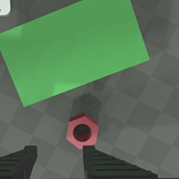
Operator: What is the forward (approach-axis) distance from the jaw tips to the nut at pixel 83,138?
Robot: Still 2.6 cm.
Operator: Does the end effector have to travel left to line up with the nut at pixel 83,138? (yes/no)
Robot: no
